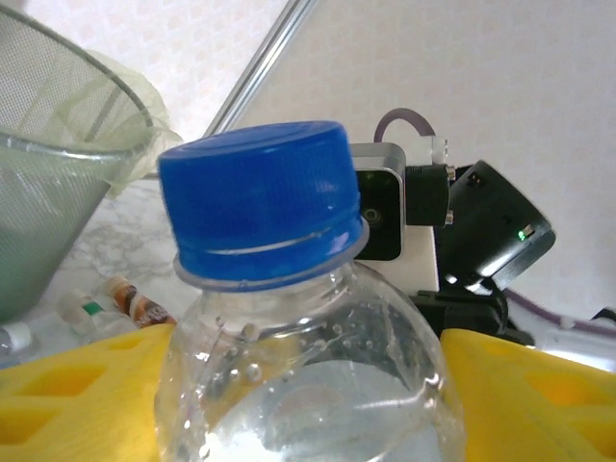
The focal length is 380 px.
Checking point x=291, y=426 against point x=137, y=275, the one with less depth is point x=291, y=426.
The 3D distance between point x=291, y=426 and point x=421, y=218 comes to 9.5cm.
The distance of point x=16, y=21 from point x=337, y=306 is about 52.5cm.
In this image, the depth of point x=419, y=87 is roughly 72.4cm.
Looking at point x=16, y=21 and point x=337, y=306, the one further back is point x=16, y=21.
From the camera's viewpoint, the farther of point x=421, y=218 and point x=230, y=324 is point x=421, y=218.
